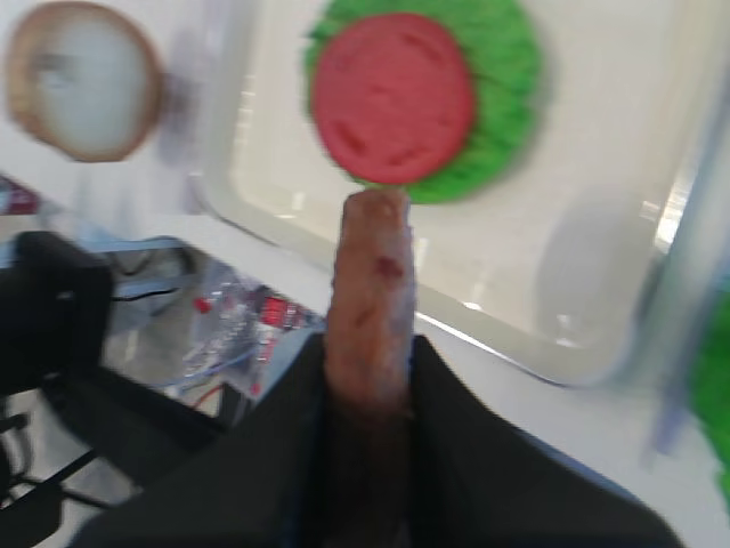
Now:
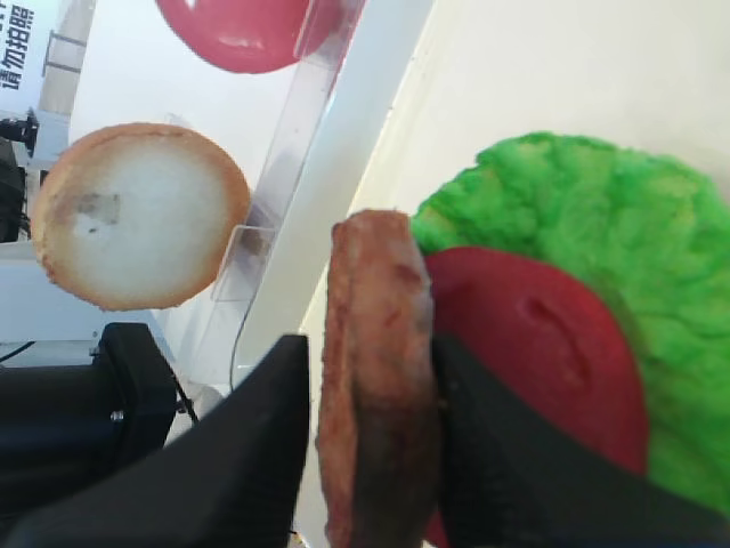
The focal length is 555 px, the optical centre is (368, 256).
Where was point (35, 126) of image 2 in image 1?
out of view
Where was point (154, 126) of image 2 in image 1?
[88, 2]
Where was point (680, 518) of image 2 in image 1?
on the gripper
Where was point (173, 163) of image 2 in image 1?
[108, 33]
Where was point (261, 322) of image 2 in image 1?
[207, 145]
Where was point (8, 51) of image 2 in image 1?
out of view
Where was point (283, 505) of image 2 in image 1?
on the gripper
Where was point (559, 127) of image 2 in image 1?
out of view
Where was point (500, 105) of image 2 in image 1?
out of view
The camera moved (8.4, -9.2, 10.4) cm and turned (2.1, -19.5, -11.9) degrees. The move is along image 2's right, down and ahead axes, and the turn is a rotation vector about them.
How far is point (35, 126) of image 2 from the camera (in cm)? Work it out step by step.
Match in image 1: out of view, so can't triangulate
Estimated depth: about 107.1 cm
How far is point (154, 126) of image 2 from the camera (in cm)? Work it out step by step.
Match in image 1: (88, 2)
Lens distortion: small
Corrected for the turn = (88, 2) rotated by (-2.1, 19.5, 11.9) degrees = (347, 18)
Disparity in x = 347 - 154 = 193 px
Pixels from centre = 347 - 368 = -21 px
Depth = (focal length * move right - pixels from centre * move ahead) / disparity = (555 * 8.4 - (-21) * 10.4) / 193 = (4662 - (-218.4)) / 193 = 4880.4 / 193 = 25.3 cm
